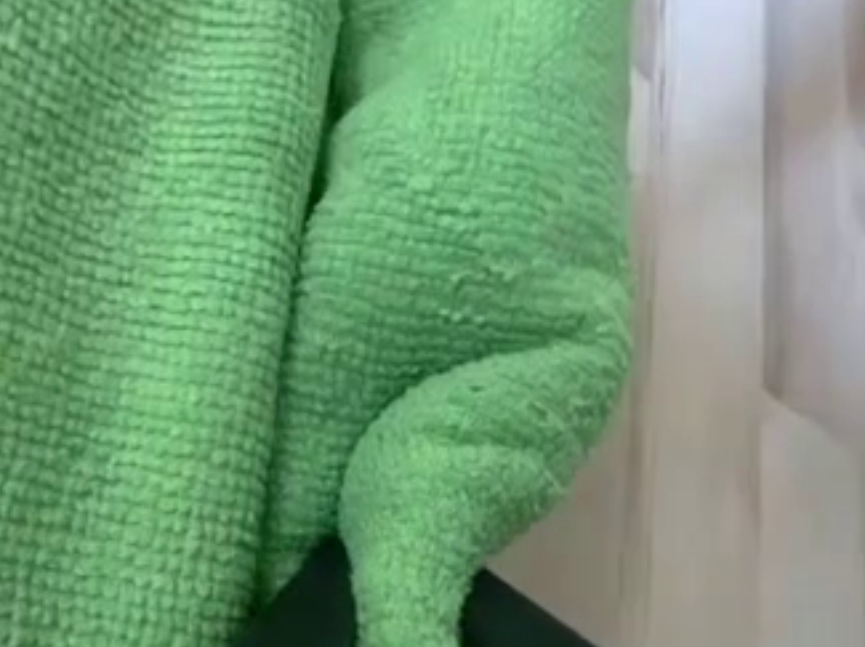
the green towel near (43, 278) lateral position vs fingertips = Left: 40 mm
